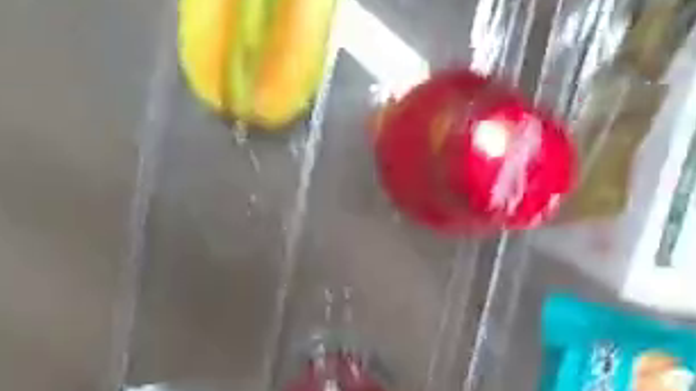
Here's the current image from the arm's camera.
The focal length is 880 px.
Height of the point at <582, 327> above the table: 180 mm
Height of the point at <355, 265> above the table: 0 mm
